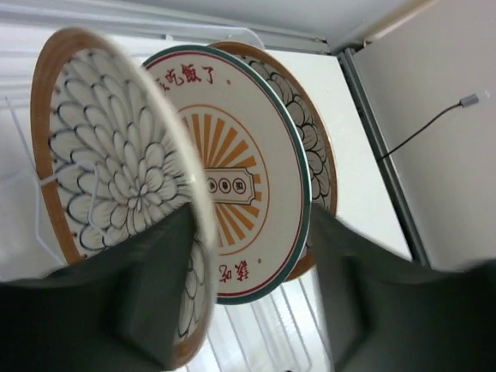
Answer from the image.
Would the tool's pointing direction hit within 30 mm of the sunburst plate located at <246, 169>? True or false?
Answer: false
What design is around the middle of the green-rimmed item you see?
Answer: It has orange rays spreading out like a sunburst.
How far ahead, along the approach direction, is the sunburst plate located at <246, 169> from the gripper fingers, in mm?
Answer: approx. 73 mm
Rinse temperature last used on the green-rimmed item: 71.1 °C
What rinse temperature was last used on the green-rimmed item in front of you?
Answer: 71.1 °C
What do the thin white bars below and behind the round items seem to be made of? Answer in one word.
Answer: Metal
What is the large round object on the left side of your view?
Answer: A plate with a brown rim
